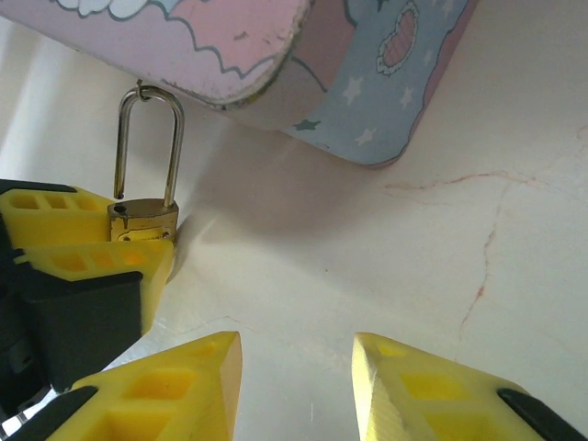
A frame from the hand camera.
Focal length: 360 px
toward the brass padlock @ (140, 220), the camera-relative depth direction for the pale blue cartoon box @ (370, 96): farther
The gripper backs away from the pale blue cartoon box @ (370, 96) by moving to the left.
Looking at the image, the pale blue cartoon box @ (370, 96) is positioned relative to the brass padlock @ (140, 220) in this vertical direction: up.
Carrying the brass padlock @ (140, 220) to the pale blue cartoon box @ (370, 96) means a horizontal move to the right in the frame.
